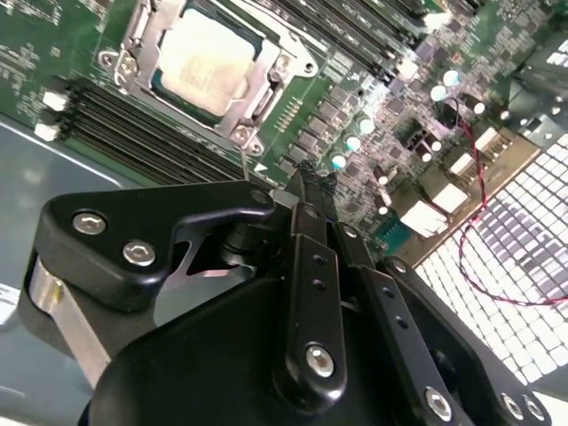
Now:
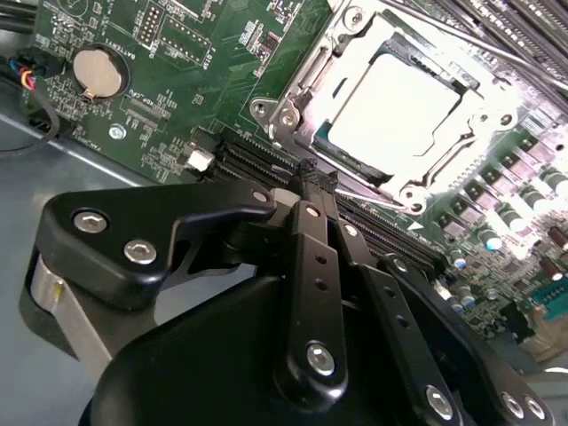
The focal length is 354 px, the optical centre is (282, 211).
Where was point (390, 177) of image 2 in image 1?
[220, 118]
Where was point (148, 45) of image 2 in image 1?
[5, 3]
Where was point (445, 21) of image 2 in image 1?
out of view
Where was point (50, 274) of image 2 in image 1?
on the gripper
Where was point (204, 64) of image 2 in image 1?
[54, 20]
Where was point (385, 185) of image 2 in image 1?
[219, 126]
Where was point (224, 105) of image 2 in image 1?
[78, 56]
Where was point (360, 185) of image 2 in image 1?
[200, 126]
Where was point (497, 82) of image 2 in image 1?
[292, 35]
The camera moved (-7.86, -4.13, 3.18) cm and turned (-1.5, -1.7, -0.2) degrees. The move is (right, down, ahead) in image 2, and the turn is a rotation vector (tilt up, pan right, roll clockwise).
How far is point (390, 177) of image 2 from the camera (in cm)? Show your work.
Same point in image 1: (220, 118)
Lens distortion: small
Corrected for the turn = (220, 118) rotated by (1.5, 1.7, 0.2) degrees = (231, 108)
Parallax in x = 231 - 390 = -159 px
Pixels from centre = 231 - 282 = -51 px
Depth = (focal length * move right - pixels from centre * move ahead) / parallax = (354 * (-7.86) - (-51) * 3.18) / (-159) = (-2782.44 - (-162.18)) / (-159) = -2620.26 / (-159) = 16.5 cm
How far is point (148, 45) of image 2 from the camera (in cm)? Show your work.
Same point in image 1: (5, 3)
Lens distortion: small
Corrected for the turn = (5, 3) rotated by (1.5, 1.7, 0.2) degrees = (18, -6)
Parallax in x = 18 - 148 = -130 px
Pixels from centre = 18 - 282 = -264 px
Depth = (focal length * move right - pixels from centre * move ahead) / parallax = (354 * (-7.86) - (-264) * 3.18) / (-130) = (-2782.44 - (-839.52)) / (-130) = -1942.92 / (-130) = 14.9 cm
